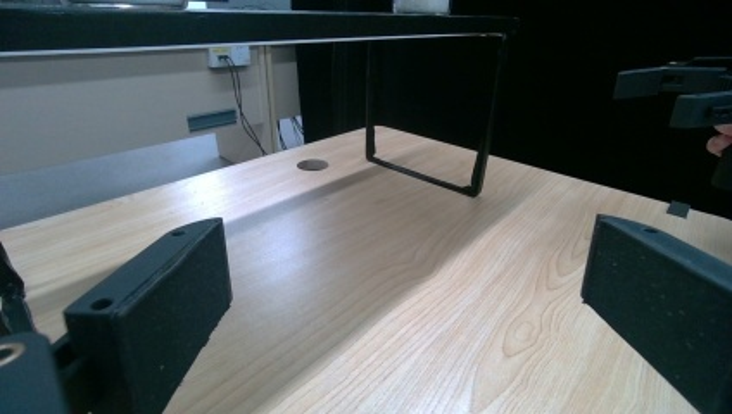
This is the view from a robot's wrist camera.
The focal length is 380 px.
Query: Work out how far point (83, 157) is from point (532, 266). [centimeters]
Result: Approximately 166.0 cm.
Query: Work out how far point (446, 207) is from point (580, 390). [centimeters]
Result: Approximately 33.5 cm.
Query: Work out how far point (359, 178) is from point (513, 168). [centimeters]
Result: Approximately 32.5 cm.
Query: Tell me the distance between the camera and point (28, 232). [centimeters]
Result: Approximately 50.1 cm.
Query: How far off is point (446, 207) from whoever took this picture? [centimeters]
Result: Approximately 59.5 cm.
Query: What is the distance between the camera and point (580, 390)? [centimeters]
Result: Approximately 29.6 cm.
Query: How far off is point (83, 157) from whoever took this picture? [centimeters]
Result: Approximately 144.8 cm.
Query: Tell me how far into the scene point (513, 168) sits, measured from the camera. [centimeters]
Result: Approximately 77.4 cm.
